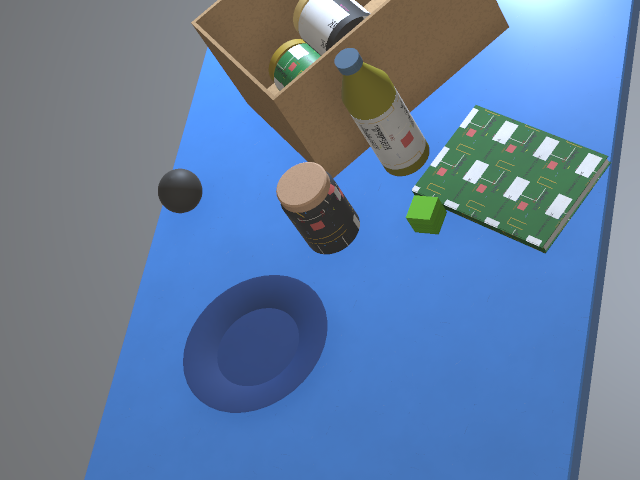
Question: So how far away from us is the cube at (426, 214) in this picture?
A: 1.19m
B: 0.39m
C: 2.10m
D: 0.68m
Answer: C

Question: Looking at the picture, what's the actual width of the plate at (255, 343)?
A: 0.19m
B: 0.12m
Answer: A

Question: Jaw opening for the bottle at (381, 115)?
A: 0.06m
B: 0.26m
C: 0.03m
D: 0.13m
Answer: A

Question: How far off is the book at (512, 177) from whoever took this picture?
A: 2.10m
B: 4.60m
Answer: A

